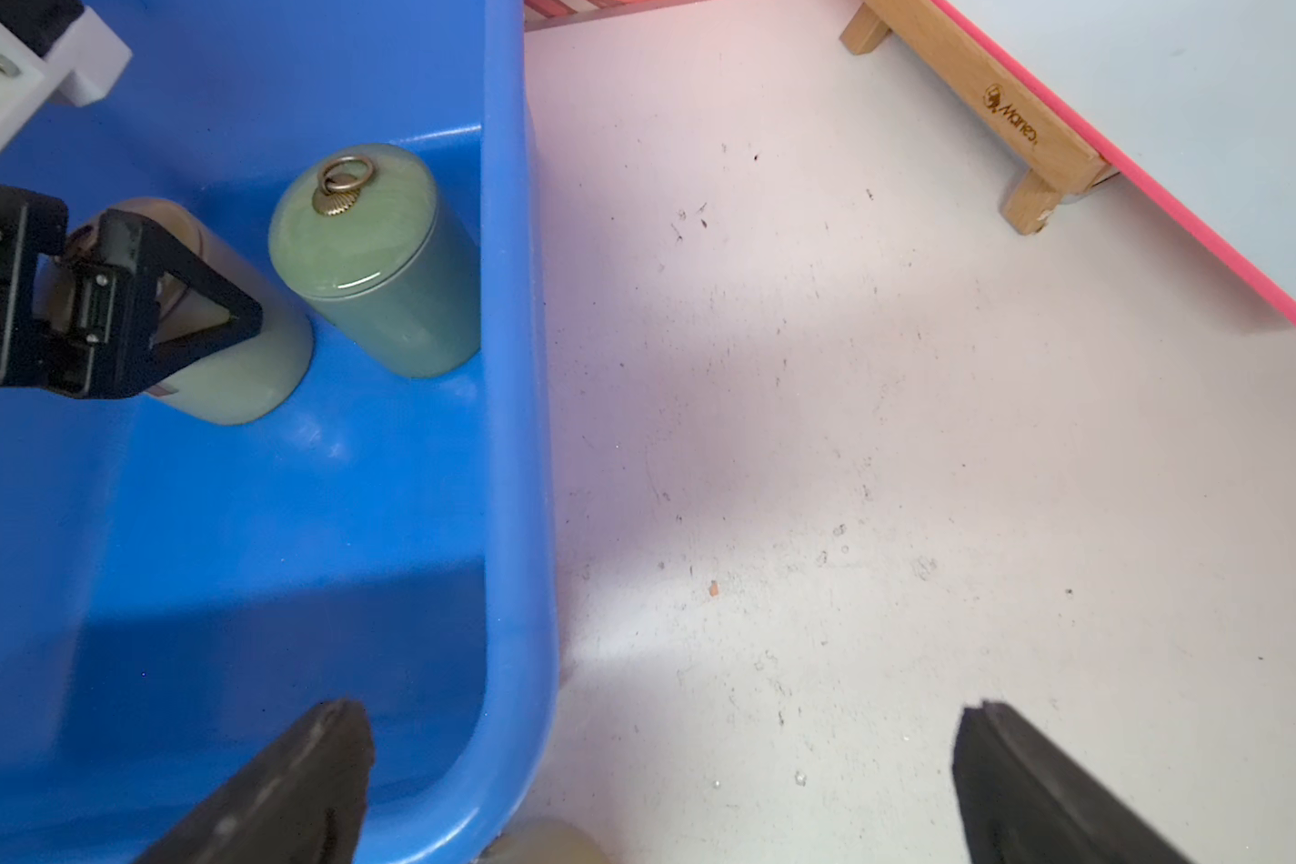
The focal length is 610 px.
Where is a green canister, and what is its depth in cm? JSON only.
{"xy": [377, 263], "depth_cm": 27.2}
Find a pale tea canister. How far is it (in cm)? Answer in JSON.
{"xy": [246, 366], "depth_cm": 32.4}
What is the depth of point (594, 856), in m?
0.237
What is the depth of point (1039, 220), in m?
0.329
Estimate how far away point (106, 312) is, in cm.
24.5
